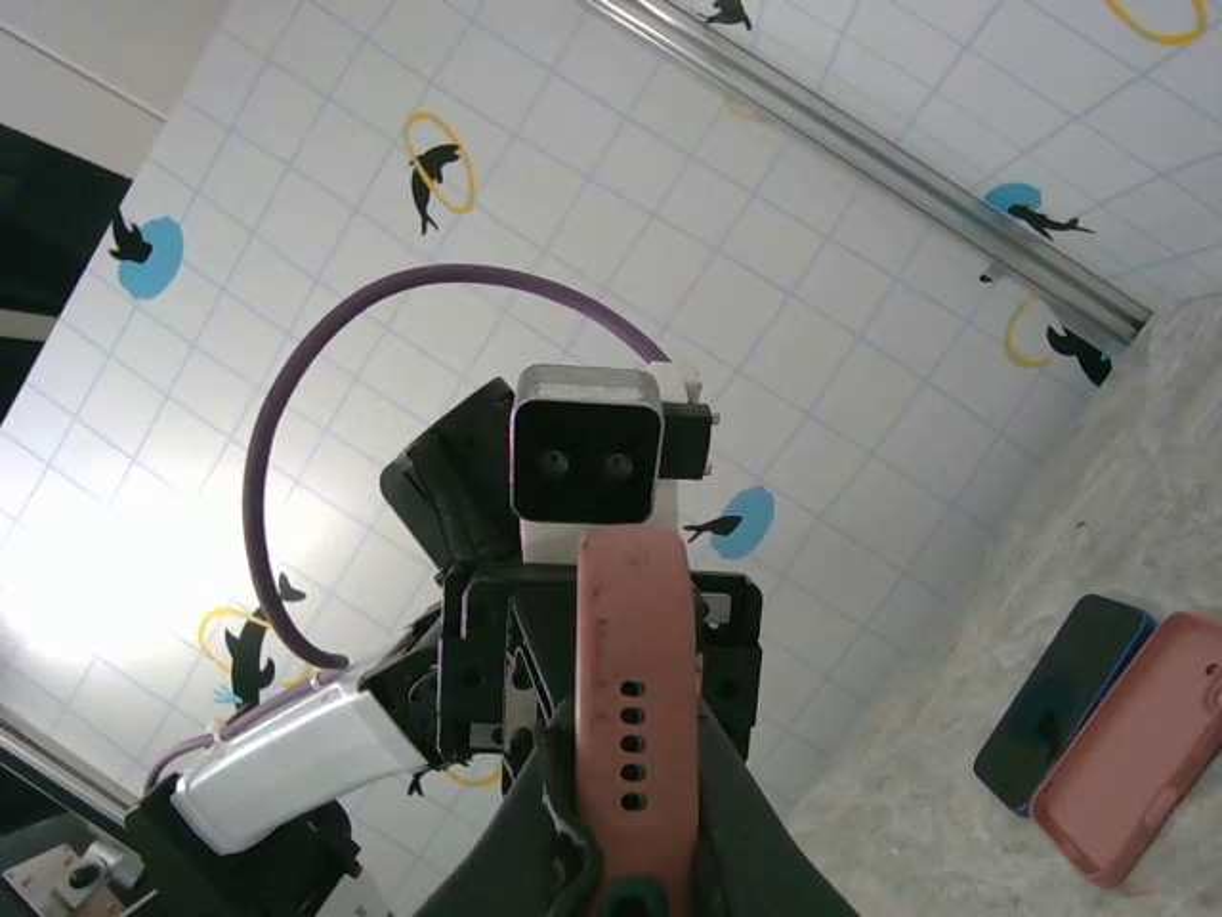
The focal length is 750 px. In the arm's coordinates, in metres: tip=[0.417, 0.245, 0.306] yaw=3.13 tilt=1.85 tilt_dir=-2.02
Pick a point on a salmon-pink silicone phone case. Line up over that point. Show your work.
Salmon-pink silicone phone case: at (1152, 736)
Spot straight below the gripper: below the image
Gap right in the image: about 0.078 m
Gap up in the image: about 0.310 m
Image right, in the arm's axes = (cos(yaw), sin(yaw)) = (cos(3.13), sin(3.13)) = (-1.000, 0.012)
Image up, in the arm's axes = (-sin(yaw), cos(yaw)) = (-0.012, -1.000)
Move = gap right * image right + gap up * image up = 0.078 * (-1.000, 0.012) + 0.310 * (-0.012, -1.000) = (-0.082, -0.309) m
Goal = tip + move = (0.417, 0.245) + (-0.082, -0.309) = (0.335, -0.064) m
Length of the move = sqrt((-0.082)^2 + (-0.309)^2) = 0.320 m
Lined up to begin with (within 0.02 m)? 0.320 >= 0.02, so no
